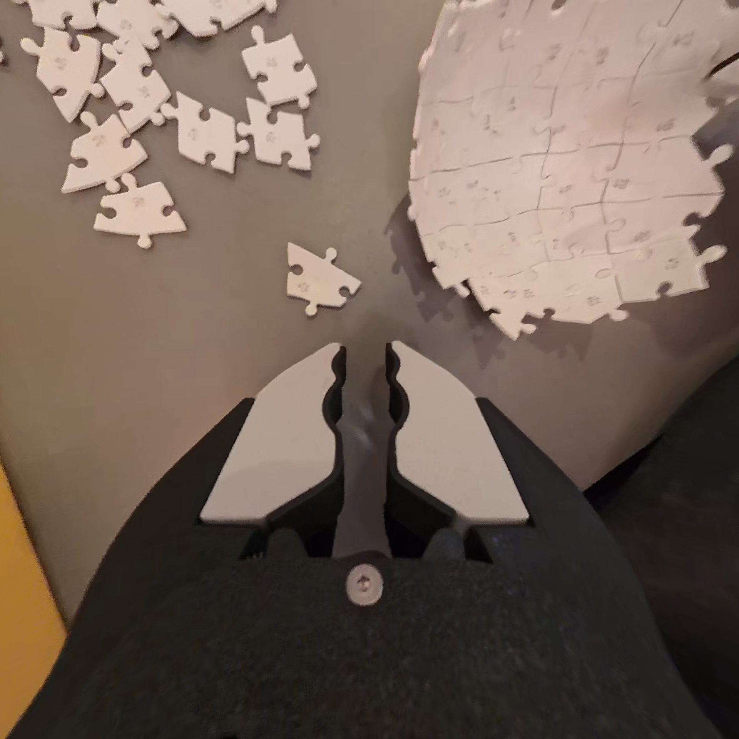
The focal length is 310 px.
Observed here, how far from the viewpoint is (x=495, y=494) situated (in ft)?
0.219

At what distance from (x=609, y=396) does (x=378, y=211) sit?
165 mm

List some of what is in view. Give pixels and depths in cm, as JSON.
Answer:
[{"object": "half-built ball", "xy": [567, 176], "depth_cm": 14.9}, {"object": "grey table", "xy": [200, 360], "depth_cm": 15.6}]

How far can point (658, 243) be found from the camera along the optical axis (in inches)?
5.50

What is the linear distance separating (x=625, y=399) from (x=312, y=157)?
21.6 centimetres

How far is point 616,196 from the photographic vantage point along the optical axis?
14.6 cm

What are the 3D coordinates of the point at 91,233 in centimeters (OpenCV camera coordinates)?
(-13.4, -6.5, 14.9)

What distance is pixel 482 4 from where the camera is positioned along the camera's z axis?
0.343 feet

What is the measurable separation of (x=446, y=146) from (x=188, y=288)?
136 millimetres

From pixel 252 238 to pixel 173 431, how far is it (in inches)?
4.14

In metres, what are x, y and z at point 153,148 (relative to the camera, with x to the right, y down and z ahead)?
(-0.105, -0.107, 0.151)

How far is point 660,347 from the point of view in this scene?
17.8 cm

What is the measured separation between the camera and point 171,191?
152 mm

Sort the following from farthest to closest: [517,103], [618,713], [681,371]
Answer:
[681,371] → [517,103] → [618,713]

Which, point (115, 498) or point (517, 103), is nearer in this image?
point (517, 103)

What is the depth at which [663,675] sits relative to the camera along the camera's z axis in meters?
0.043

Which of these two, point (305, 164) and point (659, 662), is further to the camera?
point (305, 164)

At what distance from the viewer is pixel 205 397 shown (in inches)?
6.19
